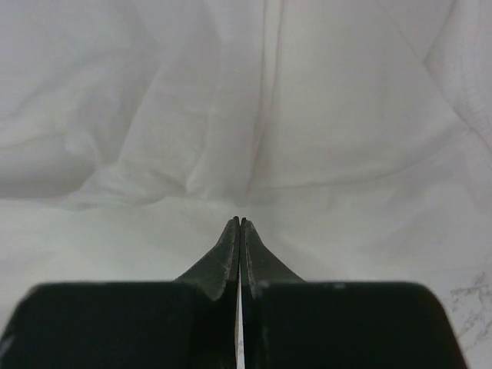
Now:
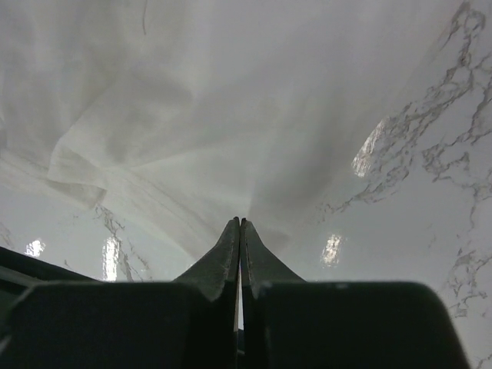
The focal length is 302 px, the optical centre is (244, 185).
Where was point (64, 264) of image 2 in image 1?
out of view
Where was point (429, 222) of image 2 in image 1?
out of view
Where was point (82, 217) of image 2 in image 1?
out of view
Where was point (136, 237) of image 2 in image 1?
out of view
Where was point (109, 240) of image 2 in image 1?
out of view
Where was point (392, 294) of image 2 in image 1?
on the gripper
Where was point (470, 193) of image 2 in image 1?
out of view
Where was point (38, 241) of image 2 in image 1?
out of view
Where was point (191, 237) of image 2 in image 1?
out of view
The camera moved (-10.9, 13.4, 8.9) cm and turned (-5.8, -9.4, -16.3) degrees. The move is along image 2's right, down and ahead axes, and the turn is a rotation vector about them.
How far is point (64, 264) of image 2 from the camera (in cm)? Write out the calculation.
Match in image 1: out of view, so can't triangulate
Depth ≈ 21.9 cm
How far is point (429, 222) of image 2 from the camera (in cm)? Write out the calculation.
Match in image 1: out of view, so can't triangulate
Depth ≈ 15.1 cm
